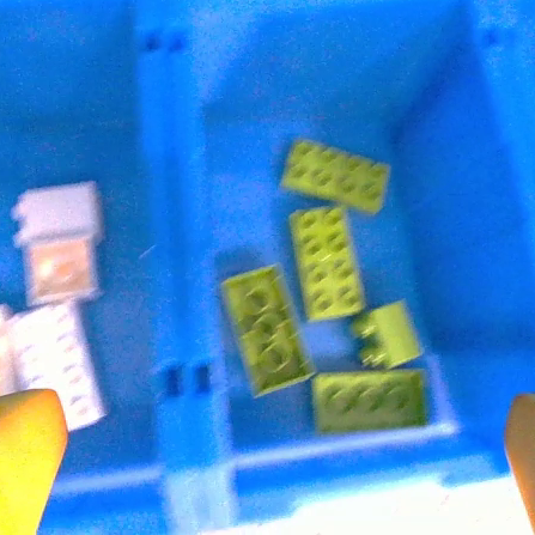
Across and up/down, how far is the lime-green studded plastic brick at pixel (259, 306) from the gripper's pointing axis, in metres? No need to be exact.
Left by 0.01m, down by 0.07m
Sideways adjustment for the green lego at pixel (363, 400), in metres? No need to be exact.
Right by 0.05m
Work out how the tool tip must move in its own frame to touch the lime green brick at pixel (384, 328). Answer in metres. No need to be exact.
Right by 0.05m, down by 0.08m, forward by 0.14m
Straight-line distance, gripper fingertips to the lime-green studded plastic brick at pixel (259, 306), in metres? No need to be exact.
0.16m
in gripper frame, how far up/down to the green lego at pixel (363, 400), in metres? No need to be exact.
Down by 0.12m
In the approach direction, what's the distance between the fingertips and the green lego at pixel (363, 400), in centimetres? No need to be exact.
13cm
